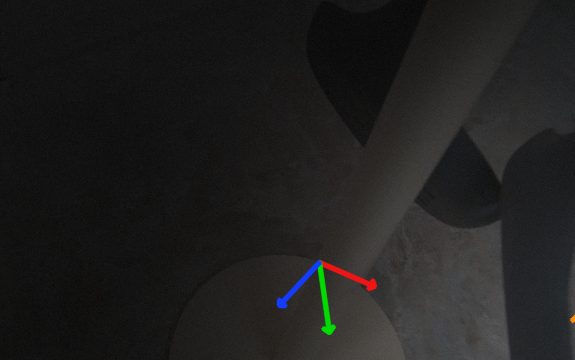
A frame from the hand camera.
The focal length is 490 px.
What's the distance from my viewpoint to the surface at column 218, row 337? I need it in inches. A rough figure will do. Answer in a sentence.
From where the picture was taken, the surface at column 218, row 337 is about 11 inches away.

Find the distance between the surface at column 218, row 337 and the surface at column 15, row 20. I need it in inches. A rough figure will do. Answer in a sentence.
The distance separating the surface at column 218, row 337 and the surface at column 15, row 20 is roughly 11 inches.

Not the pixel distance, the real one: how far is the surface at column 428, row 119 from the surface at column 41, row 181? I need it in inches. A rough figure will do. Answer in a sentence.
Between the surface at column 428, row 119 and the surface at column 41, row 181, the distance is 11 inches.

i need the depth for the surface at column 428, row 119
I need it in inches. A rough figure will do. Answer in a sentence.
The camera is separated from the surface at column 428, row 119 by 5 inches.

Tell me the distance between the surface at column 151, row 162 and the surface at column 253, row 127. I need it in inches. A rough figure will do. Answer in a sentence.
The straight-line distance between the surface at column 151, row 162 and the surface at column 253, row 127 is 3 inches.

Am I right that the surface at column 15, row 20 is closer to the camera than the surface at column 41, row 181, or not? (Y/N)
N

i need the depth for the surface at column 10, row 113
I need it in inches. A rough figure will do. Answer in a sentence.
The surface at column 10, row 113 lies at roughly 14 inches from the camera.

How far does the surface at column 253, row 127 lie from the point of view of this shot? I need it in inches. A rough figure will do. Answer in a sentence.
The range from the camera to the surface at column 253, row 127 is 15 inches.

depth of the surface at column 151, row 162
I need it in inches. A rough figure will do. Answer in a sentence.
The surface at column 151, row 162 is at a depth of 14 inches.

